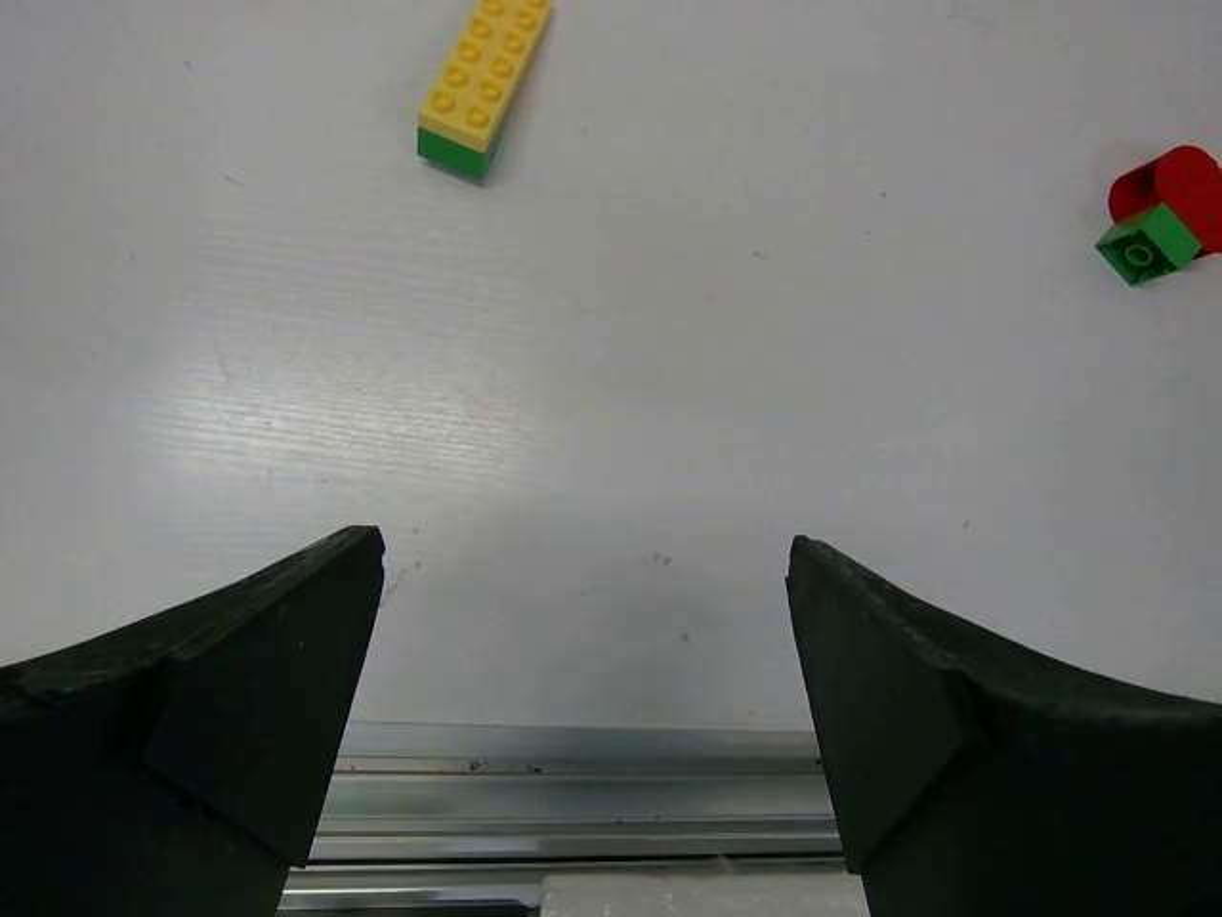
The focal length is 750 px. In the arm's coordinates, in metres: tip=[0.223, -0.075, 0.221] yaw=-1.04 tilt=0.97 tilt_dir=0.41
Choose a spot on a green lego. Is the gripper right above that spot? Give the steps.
Green lego: pixel (1148, 247)
Spot straight below the gripper: (521, 531)
Offset right in the picture ≈ 0.320 m
Offset up in the picture ≈ 0.151 m
Picture right, in the arm's axes = (cos(yaw), sin(yaw)) = (cos(-1.04), sin(-1.04)) = (0.506, -0.862)
Picture up, in the arm's axes = (-sin(yaw), cos(yaw)) = (0.862, 0.506)
Move = offset right * picture right + offset up * picture up = 0.320 * (0.506, -0.862) + 0.151 * (0.862, 0.506) = (0.292, -0.199) m
Target = tip + move = (0.223, -0.075) + (0.292, -0.199) = (0.515, -0.274) m
Distance to move = sqrt(0.292^2 + (-0.199)^2) = 0.353 m
Lined up (within 0.02 m)? 0.353 >= 0.02, so no
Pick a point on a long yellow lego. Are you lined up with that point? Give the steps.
Long yellow lego: pixel (472, 90)
Spot straight below the gripper: (521, 531)
Offset right in the picture ≈ -0.028 m
Offset up in the picture ≈ 0.195 m
Picture right, in the arm's axes = (cos(yaw), sin(yaw)) = (cos(-1.04), sin(-1.04)) = (0.506, -0.862)
Picture up, in the arm's axes = (-sin(yaw), cos(yaw)) = (0.862, 0.506)
Move = offset right * picture right + offset up * picture up = -0.028 * (0.506, -0.862) + 0.195 * (0.862, 0.506) = (0.154, 0.123) m
Target = tip + move = (0.223, -0.075) + (0.154, 0.123) = (0.377, 0.048) m
Distance to move = sqrt(0.154^2 + 0.123^2) = 0.197 m
Lined up (within 0.02 m)? 0.197 >= 0.02, so no
